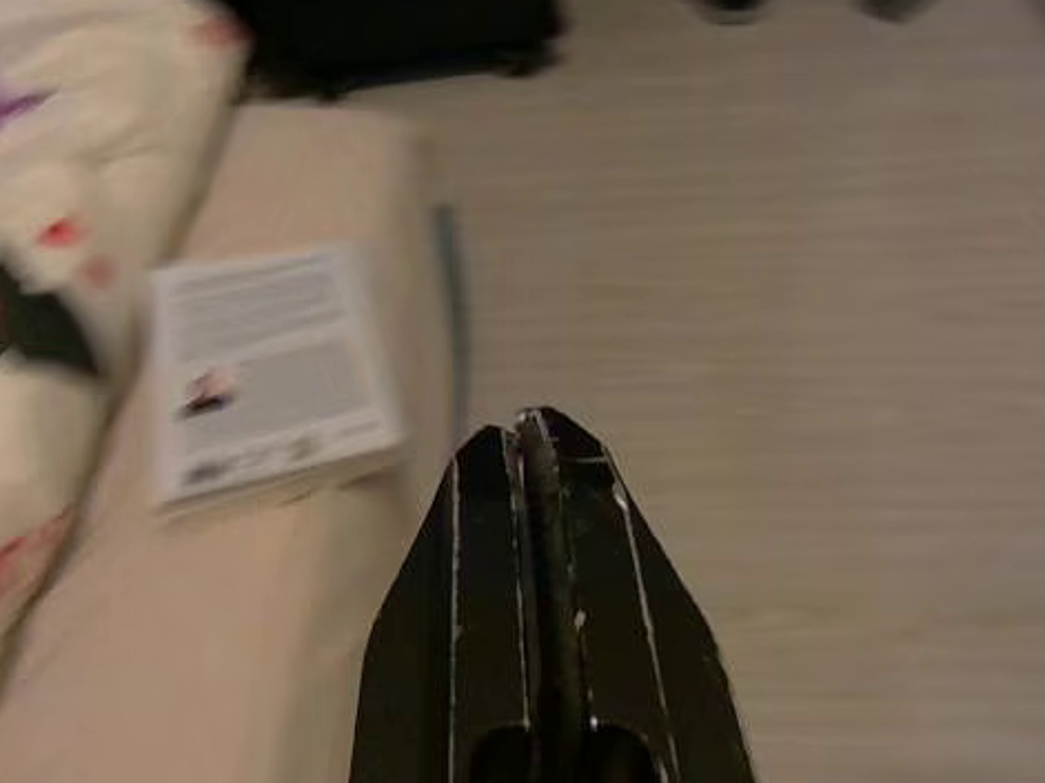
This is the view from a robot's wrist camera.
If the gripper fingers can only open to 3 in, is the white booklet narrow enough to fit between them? No.
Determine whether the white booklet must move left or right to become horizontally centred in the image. Right.
